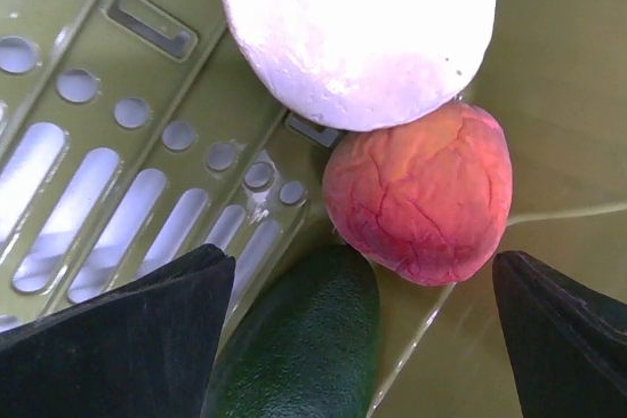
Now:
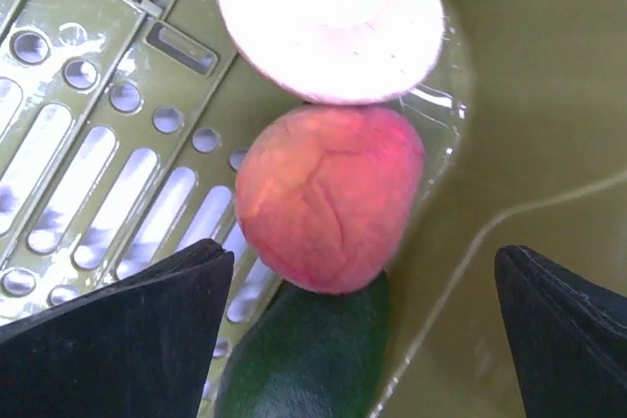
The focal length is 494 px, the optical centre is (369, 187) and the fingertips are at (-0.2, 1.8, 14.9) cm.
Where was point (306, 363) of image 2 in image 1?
[306, 392]
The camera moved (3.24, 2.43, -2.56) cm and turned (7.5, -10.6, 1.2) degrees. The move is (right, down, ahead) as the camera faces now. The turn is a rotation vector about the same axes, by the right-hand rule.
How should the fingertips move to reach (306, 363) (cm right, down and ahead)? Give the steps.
Same point in image 1: (306, 392)
Lens distortion: small
Without the rotation = (306, 392) rotated by (-7.5, 10.6, -1.2) degrees = (402, 472)
Parallax in y = 472 - 363 = 109 px
Pixels from centre = 472 - 187 = 285 px
Depth = (focal length * move down - pixels from centre * move ahead) / parallax = (494 * 2.43 - 285 * (-2.56)) / 109 = (1200.42 - (-729.6)) / 109 = 1930.02 / 109 = 17.7 cm
Right of the camera = (x - centre x) * depth / focal length = (306 - 369) * 17.7 / 494 = -2.3 cm
Down from the camera = (y - centre y) * depth / focal length = (363 - 187) * 17.7 / 494 = 6.3 cm
Offset = (right, down, depth) - fingertips = (-2.3, 6.3, 17.7) - (-0.2, 1.8, 14.9) = (-2.1, 4.5, 2.8) cm
Between the fingers? no
